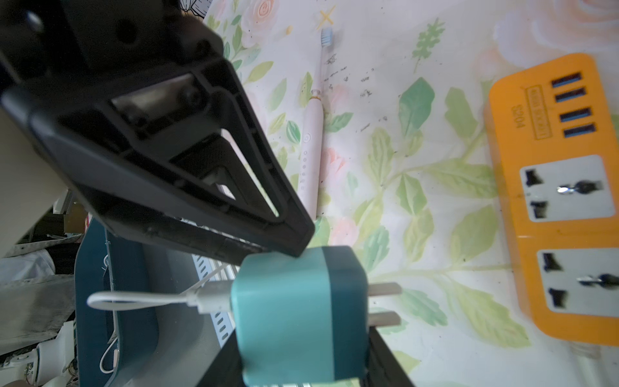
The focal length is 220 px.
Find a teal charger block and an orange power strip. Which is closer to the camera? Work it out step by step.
Teal charger block: pixel (299, 300), depth ≈ 7.2 cm
Orange power strip: pixel (549, 124), depth ≈ 13.5 cm
Compare the depths: 7.2 < 13.5
Answer: teal charger block
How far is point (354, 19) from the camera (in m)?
0.257
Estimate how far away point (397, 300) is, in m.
0.201
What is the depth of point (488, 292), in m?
0.167
